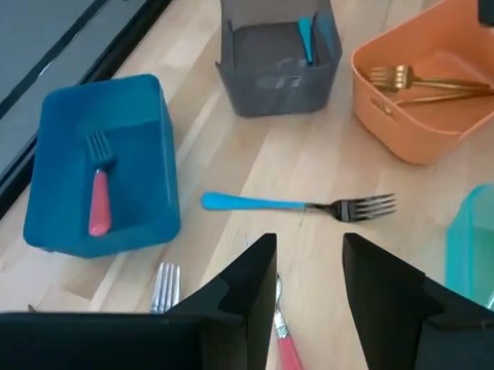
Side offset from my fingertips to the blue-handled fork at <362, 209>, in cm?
right by 7.9 cm
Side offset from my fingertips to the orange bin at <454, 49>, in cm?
right by 22.4 cm
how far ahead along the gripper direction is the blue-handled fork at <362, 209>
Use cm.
22.9 cm
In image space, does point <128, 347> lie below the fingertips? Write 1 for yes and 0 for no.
1
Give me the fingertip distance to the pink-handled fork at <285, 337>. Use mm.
223 mm
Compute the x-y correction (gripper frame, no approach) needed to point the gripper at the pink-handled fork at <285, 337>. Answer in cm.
left by 0.4 cm, down by 17.4 cm
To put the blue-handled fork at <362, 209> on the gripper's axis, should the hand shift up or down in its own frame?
down
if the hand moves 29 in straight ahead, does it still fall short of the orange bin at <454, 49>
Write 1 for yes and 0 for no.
0
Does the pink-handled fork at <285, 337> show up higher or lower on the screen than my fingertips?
lower
